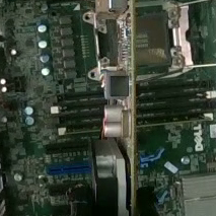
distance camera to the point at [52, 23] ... 0.379 metres
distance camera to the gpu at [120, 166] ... 0.141 metres
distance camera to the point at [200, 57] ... 0.389 metres
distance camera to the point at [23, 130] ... 0.388 metres
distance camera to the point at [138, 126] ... 0.393 metres
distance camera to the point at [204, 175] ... 0.397 metres
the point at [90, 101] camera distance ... 0.386 metres
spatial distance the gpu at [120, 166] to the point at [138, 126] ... 0.253 metres
